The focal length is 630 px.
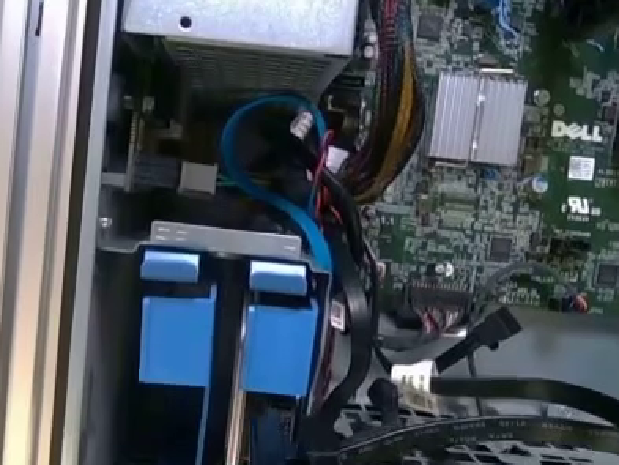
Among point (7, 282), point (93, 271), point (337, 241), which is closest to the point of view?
point (93, 271)

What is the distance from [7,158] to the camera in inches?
12.42

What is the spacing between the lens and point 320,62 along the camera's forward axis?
17.9 cm

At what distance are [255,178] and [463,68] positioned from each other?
13.4 cm

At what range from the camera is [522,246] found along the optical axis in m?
0.332

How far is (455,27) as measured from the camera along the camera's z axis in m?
0.319

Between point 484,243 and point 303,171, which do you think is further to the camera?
point 484,243

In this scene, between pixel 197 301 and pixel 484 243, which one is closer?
pixel 197 301

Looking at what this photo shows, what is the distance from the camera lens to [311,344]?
7.29 inches

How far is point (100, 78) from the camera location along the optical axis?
159mm

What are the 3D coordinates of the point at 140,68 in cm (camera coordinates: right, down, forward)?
(-5.2, -5.1, 19.0)

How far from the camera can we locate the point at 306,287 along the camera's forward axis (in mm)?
186

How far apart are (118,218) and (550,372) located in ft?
0.864

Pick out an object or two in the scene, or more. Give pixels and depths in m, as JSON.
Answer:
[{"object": "green circuit board", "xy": [555, 196], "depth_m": 0.332}, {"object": "case wall", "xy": [90, 180], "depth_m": 0.162}]

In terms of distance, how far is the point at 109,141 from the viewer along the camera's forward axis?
186mm

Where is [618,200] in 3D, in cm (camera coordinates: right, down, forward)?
(15.7, -1.6, 33.6)

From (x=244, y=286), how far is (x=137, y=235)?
0.037m

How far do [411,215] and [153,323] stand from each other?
178mm
